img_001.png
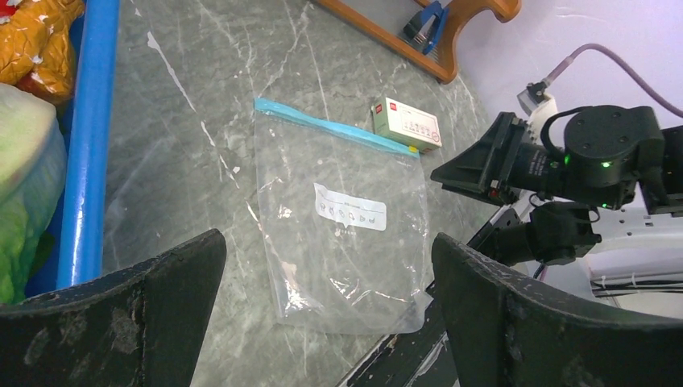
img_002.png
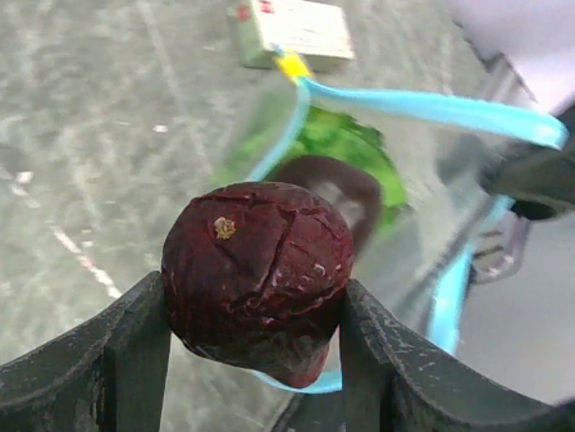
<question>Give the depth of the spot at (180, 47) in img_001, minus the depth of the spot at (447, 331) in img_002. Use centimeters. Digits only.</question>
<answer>11.5</answer>
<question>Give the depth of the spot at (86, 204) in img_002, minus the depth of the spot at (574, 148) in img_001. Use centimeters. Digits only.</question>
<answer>7.0</answer>
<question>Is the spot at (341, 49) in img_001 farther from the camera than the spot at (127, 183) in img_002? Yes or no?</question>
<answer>yes</answer>
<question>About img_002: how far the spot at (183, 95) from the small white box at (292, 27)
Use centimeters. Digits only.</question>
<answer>12.6</answer>
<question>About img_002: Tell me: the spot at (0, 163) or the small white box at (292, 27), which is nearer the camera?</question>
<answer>spot at (0, 163)</answer>
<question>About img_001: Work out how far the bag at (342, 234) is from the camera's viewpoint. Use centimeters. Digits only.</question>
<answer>43.4</answer>
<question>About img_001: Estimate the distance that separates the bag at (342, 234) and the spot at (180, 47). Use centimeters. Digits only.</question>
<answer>28.5</answer>
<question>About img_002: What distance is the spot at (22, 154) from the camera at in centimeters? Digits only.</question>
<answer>36.6</answer>
